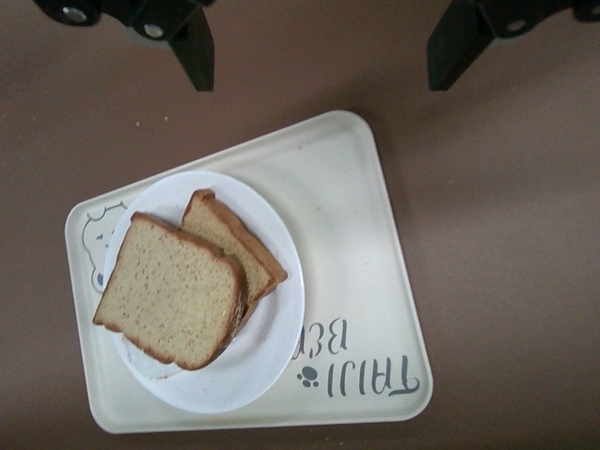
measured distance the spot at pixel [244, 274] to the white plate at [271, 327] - 2.3 inches.
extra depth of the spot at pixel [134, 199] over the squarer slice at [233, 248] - 3.5 inches.
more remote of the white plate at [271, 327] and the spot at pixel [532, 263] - The white plate at [271, 327].
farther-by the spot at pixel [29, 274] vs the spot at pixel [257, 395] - 6.4 inches.
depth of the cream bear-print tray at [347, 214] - 12.8 inches.
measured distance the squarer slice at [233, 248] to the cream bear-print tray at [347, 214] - 4.1 inches.
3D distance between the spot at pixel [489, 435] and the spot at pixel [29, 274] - 21.5 inches.
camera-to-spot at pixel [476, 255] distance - 11.3 inches.
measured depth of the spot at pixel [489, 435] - 11.0 inches.
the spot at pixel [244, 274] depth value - 12.3 inches.
